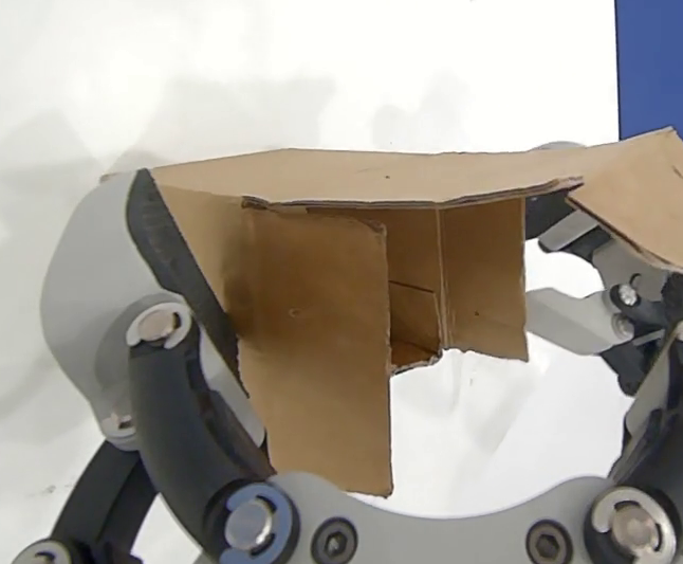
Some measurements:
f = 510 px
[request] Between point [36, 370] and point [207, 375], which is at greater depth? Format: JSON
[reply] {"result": "point [36, 370]"}
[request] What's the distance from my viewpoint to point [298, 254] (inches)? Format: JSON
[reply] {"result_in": 4.5}
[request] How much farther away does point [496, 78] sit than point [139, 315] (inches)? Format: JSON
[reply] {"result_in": 9.9}
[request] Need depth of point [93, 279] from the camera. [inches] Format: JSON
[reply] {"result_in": 3.5}
